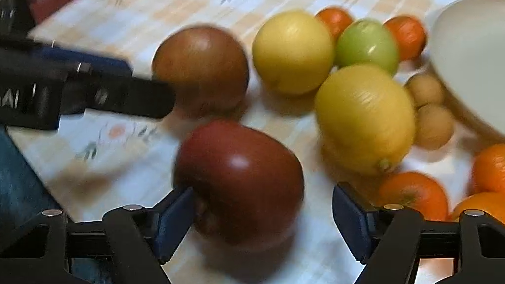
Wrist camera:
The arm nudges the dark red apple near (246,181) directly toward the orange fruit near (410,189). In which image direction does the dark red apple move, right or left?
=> right
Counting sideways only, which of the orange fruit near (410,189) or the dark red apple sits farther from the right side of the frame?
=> the dark red apple
